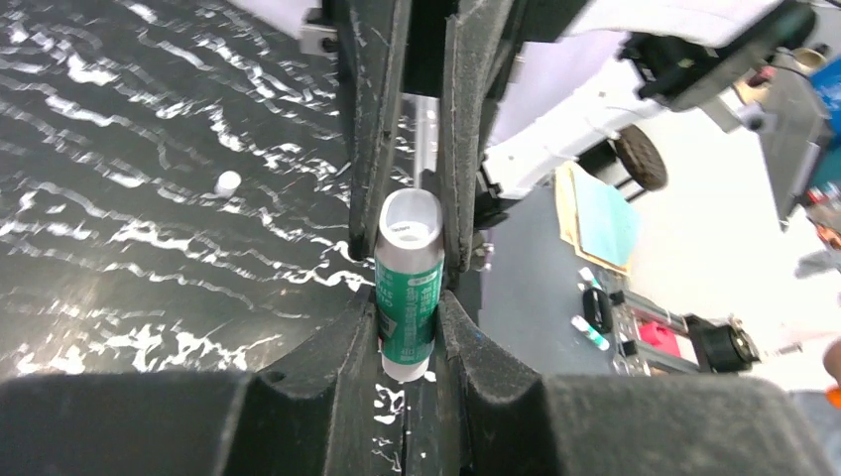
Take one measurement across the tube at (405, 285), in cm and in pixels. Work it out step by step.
Real size ≈ 1.8 cm
Endpoints: (376, 285), (440, 285)
Size in pixels = 440 − 376 = 64 px
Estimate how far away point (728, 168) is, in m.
1.920
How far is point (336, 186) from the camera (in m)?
0.577
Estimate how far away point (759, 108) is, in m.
0.800
